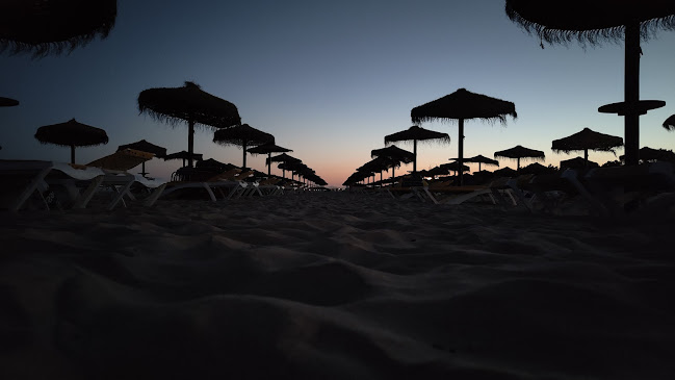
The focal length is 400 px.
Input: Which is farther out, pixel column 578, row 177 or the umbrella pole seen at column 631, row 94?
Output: The umbrella pole seen at column 631, row 94.
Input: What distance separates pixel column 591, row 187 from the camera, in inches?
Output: 147.4 inches.
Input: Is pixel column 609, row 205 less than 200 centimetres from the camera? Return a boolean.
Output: False
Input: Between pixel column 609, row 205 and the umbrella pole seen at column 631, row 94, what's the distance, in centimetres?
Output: 144.9 centimetres.
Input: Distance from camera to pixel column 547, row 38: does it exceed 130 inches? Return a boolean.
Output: True
